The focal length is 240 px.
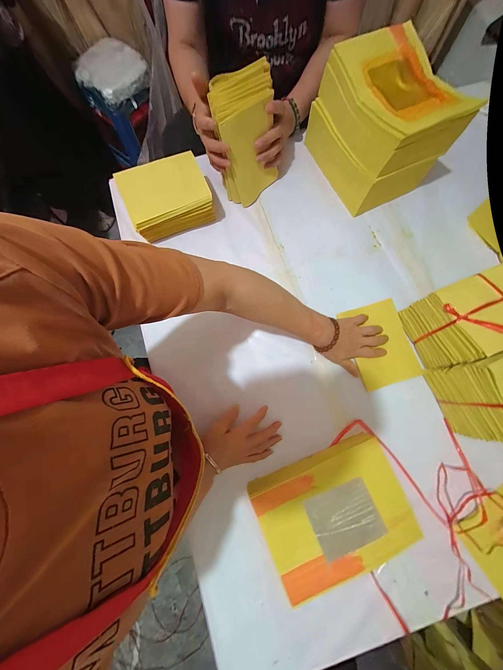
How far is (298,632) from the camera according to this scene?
380 millimetres

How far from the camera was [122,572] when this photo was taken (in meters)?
0.171

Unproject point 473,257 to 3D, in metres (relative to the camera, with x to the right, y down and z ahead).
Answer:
(0.465, -0.163, 0.506)

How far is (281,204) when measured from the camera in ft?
1.803

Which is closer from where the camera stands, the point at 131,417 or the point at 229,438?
the point at 131,417

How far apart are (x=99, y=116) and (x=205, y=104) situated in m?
1.314

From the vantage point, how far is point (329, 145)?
559 millimetres

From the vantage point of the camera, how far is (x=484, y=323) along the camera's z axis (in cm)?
35.1

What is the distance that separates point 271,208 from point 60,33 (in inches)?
56.79

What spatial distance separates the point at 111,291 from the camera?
0.633 ft

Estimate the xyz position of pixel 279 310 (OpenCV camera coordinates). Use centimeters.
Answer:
(4.1, -3.5, 34.7)

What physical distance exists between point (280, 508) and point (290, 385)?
203 millimetres

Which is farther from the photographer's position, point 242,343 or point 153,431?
point 242,343

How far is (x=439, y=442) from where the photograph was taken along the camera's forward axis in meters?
0.462

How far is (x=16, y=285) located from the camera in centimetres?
13.7

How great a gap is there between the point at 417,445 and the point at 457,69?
103.7 centimetres

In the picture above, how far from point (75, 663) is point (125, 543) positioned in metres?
0.059

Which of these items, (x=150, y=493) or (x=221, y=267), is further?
(x=221, y=267)

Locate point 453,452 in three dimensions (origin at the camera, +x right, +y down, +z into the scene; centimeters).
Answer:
(37.0, 21.5, 44.1)

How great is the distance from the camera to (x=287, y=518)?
0.376m

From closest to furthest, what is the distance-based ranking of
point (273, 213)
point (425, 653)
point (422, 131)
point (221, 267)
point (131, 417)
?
point (131, 417) < point (221, 267) < point (422, 131) < point (273, 213) < point (425, 653)

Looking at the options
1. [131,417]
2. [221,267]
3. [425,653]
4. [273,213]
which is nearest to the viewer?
[131,417]

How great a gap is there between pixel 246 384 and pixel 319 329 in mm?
181
